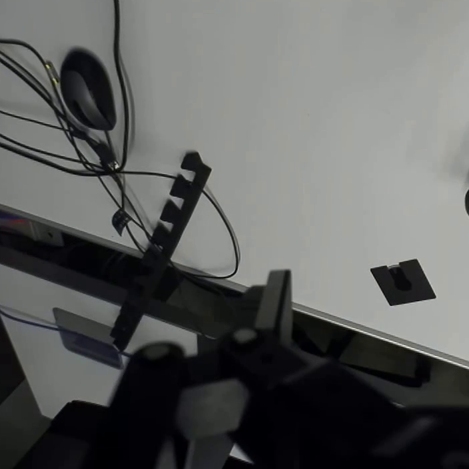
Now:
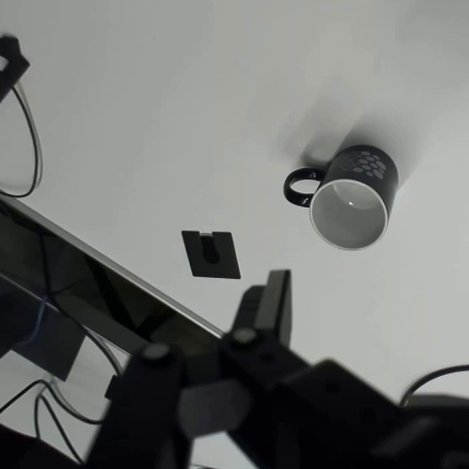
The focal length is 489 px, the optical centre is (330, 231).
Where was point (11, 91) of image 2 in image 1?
[202, 194]
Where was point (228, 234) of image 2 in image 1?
[415, 261]
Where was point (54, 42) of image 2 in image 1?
[227, 145]
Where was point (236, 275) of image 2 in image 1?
[431, 295]
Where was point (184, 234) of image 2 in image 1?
[373, 271]
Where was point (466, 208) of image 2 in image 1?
out of view
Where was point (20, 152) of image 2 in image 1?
[220, 241]
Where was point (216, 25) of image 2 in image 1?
[360, 85]
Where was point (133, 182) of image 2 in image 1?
[318, 239]
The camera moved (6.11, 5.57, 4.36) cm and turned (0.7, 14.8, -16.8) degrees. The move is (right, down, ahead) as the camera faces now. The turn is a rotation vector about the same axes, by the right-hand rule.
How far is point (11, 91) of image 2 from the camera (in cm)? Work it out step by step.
Same point in image 1: (202, 194)
Lens distortion: small
Corrected for the turn = (202, 194) rotated by (-0.7, -14.8, 16.8) degrees = (74, 137)
Disparity in x = 74 - 11 = 63 px
Pixels from centre = 74 - 330 = -256 px
Depth = (focal length * move right - pixels from centre * move ahead) / disparity = (489 * 6.11 - (-256) * 4.36) / 63 = (2987.79 - (-1116.16)) / 63 = 4103.95 / 63 = 65.1 cm
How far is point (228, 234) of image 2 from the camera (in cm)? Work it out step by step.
Same point in image 1: (415, 261)
Lens distortion: small
Corrected for the turn = (415, 261) rotated by (-0.7, -14.8, 16.8) degrees = (276, 271)
Disparity in x = 276 - 228 = 48 px
Pixels from centre = 276 - 330 = -54 px
Depth = (focal length * move right - pixels from centre * move ahead) / disparity = (489 * 6.11 - (-54) * 4.36) / 48 = (2987.79 - (-235.44)) / 48 = 3223.23 / 48 = 67.2 cm
